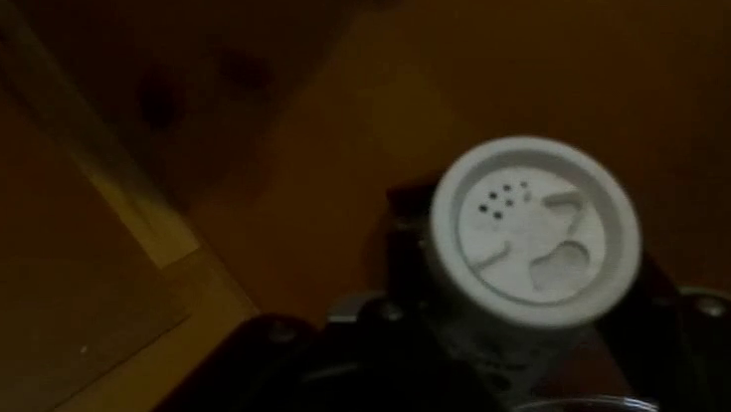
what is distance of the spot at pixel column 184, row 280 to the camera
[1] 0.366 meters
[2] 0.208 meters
[1]
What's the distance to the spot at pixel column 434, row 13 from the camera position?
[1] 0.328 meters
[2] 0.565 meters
[1]
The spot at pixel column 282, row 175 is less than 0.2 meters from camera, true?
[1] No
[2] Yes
[1]
